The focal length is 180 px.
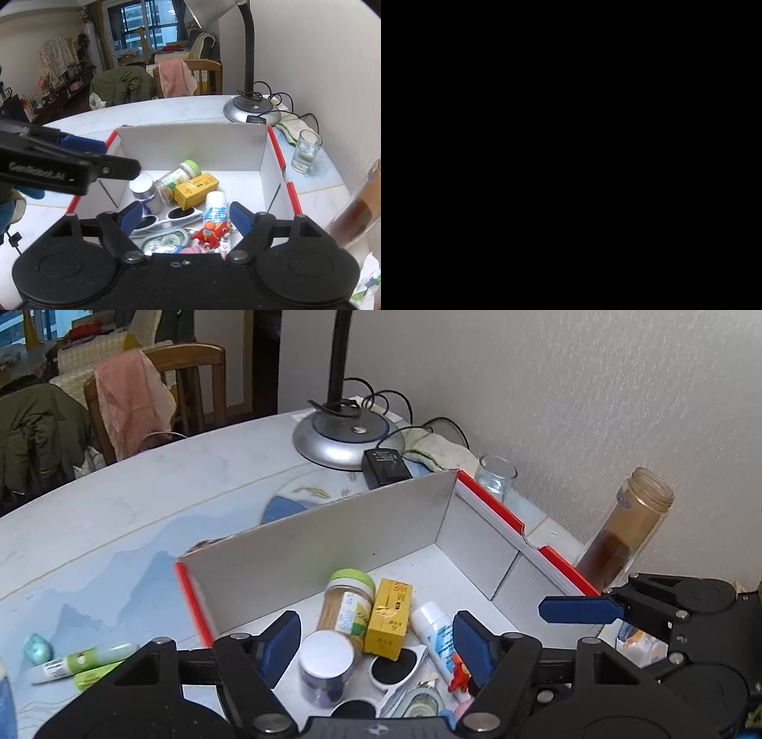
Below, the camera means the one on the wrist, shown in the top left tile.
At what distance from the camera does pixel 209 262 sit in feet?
0.175

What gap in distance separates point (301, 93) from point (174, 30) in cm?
461.1

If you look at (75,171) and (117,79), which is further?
(117,79)

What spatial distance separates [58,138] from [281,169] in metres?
0.268

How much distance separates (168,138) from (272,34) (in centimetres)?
73.8

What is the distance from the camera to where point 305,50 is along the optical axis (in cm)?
40.8

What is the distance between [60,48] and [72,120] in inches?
147.41

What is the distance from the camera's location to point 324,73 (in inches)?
14.02

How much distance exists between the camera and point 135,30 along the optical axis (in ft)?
11.814

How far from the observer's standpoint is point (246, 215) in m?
0.107

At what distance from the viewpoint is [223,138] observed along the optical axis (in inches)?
11.92

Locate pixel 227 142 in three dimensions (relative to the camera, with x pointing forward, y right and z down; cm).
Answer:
(30.7, 7.0, -3.7)

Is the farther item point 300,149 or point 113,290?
point 300,149

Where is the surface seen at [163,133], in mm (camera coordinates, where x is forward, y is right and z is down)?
(310, -42, -53)

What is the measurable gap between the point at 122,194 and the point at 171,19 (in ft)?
16.201

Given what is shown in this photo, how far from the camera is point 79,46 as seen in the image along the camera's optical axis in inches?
122.55

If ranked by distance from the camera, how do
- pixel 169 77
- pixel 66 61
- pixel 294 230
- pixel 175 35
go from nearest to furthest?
pixel 294 230, pixel 169 77, pixel 66 61, pixel 175 35

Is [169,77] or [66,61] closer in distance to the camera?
[169,77]

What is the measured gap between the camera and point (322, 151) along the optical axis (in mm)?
364

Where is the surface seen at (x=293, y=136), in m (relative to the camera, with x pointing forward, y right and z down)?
(0.393, 0.272, -0.068)

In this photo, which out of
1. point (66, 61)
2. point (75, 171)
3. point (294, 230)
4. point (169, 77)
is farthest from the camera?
point (66, 61)

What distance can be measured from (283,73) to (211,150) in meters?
0.580

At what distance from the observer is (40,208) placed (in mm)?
317
